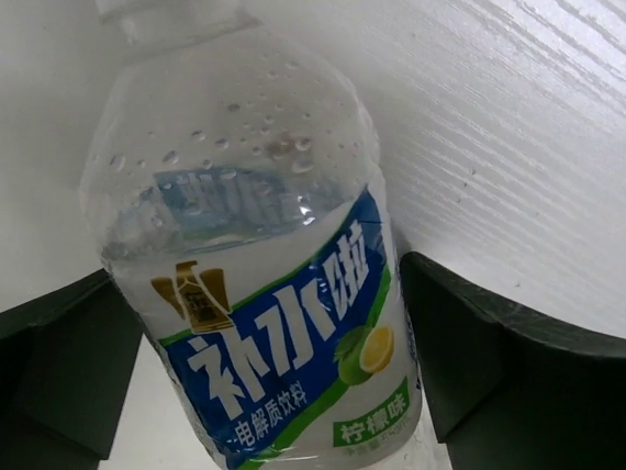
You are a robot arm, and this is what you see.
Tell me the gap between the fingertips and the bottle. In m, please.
approx. 0.061 m

